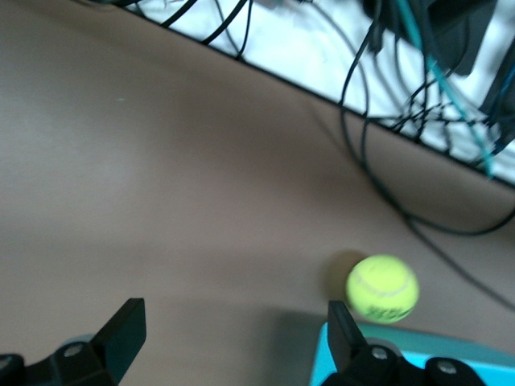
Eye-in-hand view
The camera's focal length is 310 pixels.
The left/right displacement of the tennis ball relative to the tool tip is 0.131 metres right.
Moving straight along its axis, the tool tip reaches the level of the tennis ball after 0.132 metres.
